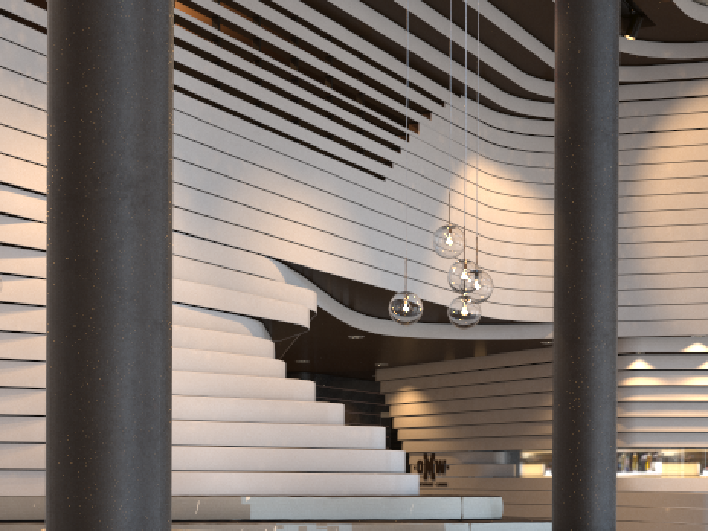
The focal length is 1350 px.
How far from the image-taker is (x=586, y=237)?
310 inches

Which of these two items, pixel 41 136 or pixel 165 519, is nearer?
pixel 165 519

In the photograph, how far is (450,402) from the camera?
61.7ft

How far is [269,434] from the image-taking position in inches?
381

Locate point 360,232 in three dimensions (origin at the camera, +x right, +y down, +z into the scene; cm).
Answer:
(6, -29, 1281)

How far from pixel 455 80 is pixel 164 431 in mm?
11032

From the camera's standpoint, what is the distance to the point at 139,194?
13.1 ft

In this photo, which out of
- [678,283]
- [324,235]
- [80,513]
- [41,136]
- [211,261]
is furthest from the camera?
[678,283]

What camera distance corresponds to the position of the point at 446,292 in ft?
47.3

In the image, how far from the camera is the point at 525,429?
1752 centimetres

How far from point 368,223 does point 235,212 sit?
2276 millimetres

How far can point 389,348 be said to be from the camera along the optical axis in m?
17.2

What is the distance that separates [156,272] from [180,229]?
630 centimetres

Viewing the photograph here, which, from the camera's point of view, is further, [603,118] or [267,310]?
[267,310]

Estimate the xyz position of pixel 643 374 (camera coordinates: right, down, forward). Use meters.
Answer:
(3.42, 1.29, 15.91)

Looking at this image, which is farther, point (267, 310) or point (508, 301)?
point (508, 301)

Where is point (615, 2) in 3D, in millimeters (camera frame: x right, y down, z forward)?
(1517, -1499, 8171)

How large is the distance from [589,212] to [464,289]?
150 cm

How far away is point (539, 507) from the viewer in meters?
17.3

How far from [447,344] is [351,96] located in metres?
3.29

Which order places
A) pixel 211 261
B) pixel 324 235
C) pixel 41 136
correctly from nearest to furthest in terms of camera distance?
pixel 41 136, pixel 211 261, pixel 324 235

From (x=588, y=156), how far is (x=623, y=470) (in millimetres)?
9455

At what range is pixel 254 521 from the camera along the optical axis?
926 cm
